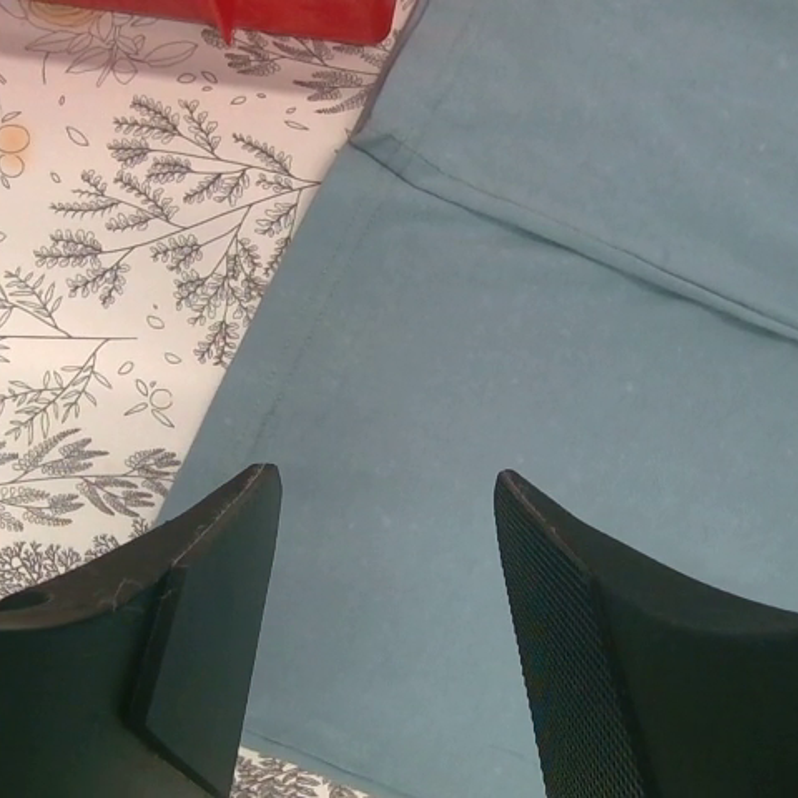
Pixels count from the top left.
Q: Determine which is closer to the fingertips between the red tray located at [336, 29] and the blue cloth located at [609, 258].
A: Closer one's the blue cloth.
